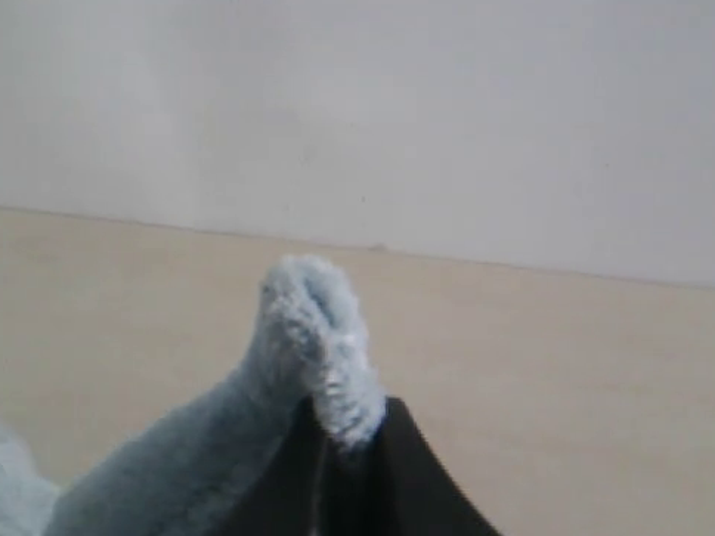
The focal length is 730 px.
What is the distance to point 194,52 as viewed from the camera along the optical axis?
774 millimetres

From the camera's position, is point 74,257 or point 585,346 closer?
point 585,346

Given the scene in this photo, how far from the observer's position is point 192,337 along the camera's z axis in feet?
2.414

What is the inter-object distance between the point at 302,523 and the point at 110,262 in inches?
33.52

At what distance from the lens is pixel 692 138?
0.646m

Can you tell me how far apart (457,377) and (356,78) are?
30.9 centimetres

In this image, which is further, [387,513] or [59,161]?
[59,161]

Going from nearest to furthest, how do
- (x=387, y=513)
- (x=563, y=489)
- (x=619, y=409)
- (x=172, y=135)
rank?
(x=387, y=513) < (x=563, y=489) < (x=619, y=409) < (x=172, y=135)

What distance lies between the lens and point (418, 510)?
8.3cm

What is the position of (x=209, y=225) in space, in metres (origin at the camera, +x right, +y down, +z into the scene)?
(-0.185, -0.054, 0.907)

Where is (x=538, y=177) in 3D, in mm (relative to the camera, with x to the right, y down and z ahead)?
(178, -89, 718)

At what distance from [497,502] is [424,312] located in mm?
243

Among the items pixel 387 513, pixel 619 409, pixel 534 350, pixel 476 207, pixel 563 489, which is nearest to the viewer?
pixel 387 513

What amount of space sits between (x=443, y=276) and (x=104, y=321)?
0.366 m

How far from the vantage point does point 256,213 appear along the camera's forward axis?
871 millimetres

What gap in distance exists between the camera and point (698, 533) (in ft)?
1.656

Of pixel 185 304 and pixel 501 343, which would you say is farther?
pixel 185 304

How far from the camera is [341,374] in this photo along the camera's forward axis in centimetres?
10.8

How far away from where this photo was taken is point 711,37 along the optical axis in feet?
1.956

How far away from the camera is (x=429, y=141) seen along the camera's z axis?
2.415ft

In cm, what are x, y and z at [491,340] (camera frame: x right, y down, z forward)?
(12.8, 6.9, 69.7)

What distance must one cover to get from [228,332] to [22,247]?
36.2 centimetres

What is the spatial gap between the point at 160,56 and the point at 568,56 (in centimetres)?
43.0
